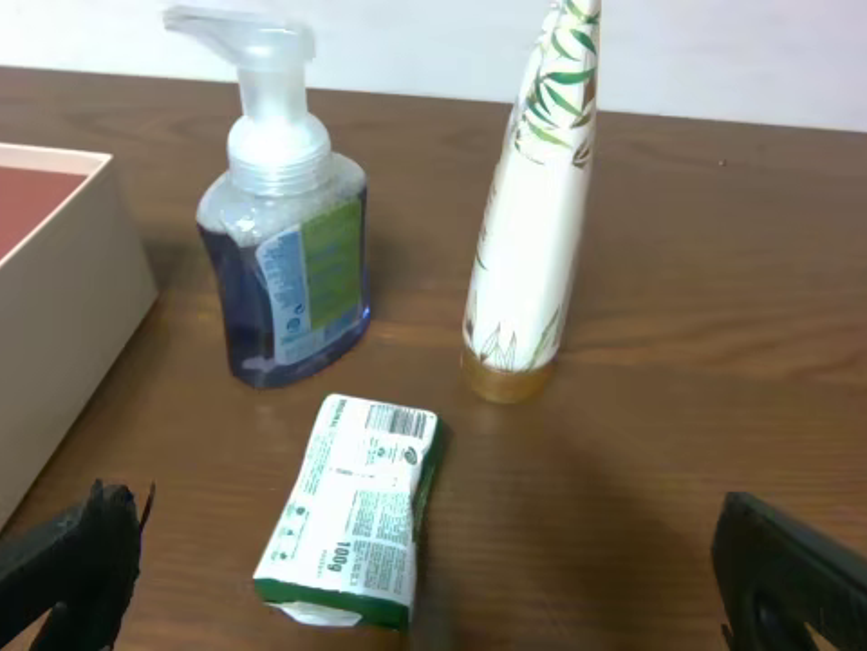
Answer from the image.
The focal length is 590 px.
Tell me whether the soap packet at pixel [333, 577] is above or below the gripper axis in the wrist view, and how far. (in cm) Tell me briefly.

Approximately 9.0 cm down.

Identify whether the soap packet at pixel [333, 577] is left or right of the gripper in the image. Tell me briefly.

Should be left.

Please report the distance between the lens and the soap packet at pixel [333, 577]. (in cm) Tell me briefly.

19.9 cm from the camera.

